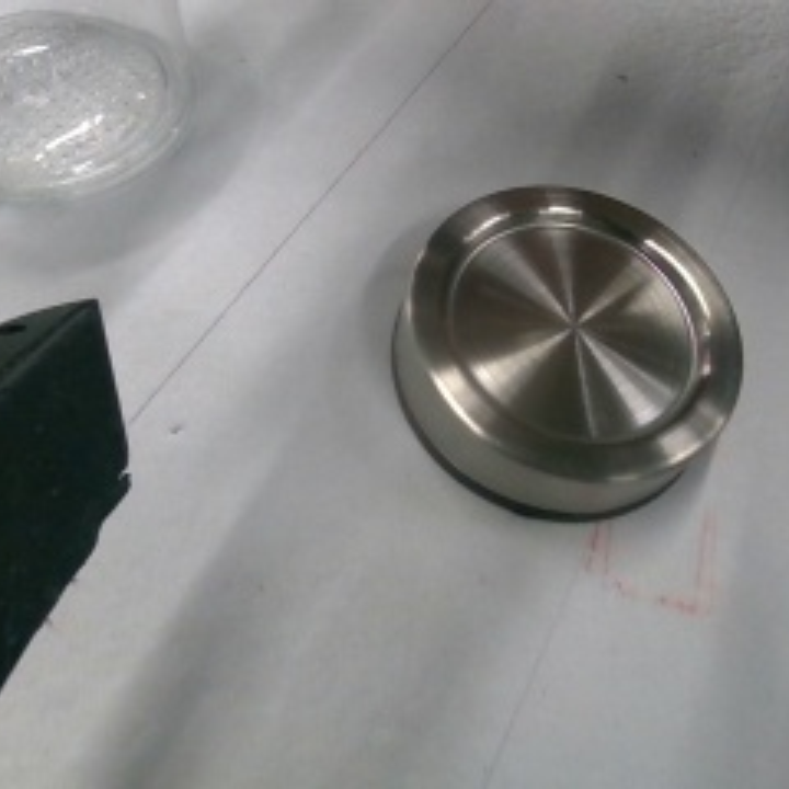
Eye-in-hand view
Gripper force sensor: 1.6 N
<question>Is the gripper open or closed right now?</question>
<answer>Can't tell; only one dark part shows</answer>
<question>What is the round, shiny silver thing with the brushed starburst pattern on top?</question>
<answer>A round metal lid or cap</answer>
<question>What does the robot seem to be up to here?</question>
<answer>It seems to be moving in on a round metal object resting on a white surface, perhaps to pick it up.</answer>
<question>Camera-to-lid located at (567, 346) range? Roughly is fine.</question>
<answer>about 145 mm</answer>
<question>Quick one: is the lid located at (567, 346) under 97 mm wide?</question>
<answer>yes</answer>
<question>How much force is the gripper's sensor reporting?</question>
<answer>The gripper's force sensor is reporting 1.6 N.</answer>
